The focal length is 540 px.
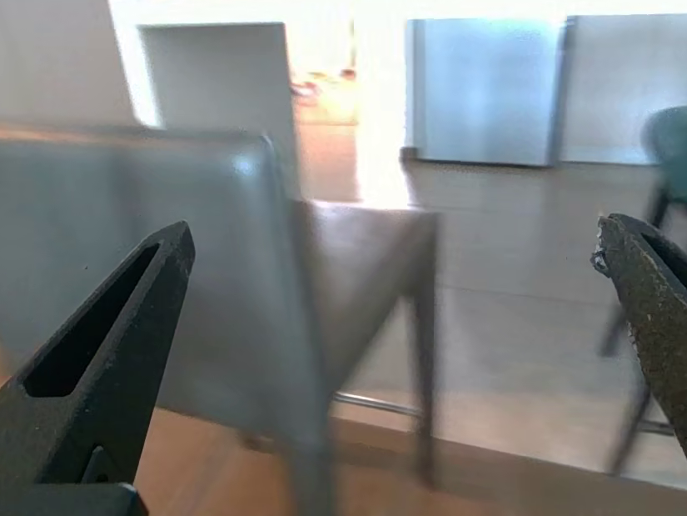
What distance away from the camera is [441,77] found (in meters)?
2.410

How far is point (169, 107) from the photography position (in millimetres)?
1043

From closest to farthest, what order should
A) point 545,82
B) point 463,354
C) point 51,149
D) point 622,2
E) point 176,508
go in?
point 51,149 → point 622,2 → point 176,508 → point 463,354 → point 545,82

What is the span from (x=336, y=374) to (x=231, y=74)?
0.922 metres

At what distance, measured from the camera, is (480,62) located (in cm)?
231.9

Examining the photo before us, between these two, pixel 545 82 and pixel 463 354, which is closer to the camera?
pixel 463 354

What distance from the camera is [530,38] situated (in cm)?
221.3

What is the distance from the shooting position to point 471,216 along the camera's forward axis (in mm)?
2071

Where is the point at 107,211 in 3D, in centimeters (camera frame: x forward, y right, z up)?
(39.9, -17.2, 3.4)

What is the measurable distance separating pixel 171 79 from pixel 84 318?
1.051 m

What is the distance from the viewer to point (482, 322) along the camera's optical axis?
1473mm

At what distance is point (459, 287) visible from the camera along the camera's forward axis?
1.628 m

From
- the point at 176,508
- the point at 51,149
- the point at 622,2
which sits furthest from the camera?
the point at 176,508

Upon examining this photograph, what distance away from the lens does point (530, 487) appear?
1.009m

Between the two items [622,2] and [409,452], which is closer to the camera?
[622,2]

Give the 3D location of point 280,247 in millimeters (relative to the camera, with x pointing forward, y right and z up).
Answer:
(365, -42, 7)

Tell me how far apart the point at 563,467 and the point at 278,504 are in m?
0.552

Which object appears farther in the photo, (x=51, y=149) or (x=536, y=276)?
(x=536, y=276)

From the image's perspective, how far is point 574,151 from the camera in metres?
2.480

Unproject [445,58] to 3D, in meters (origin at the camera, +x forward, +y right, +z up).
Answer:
(2.362, 0.453, 0.880)

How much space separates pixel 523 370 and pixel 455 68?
5.077ft

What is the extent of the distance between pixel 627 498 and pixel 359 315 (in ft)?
2.500

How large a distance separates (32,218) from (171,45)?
0.705 m
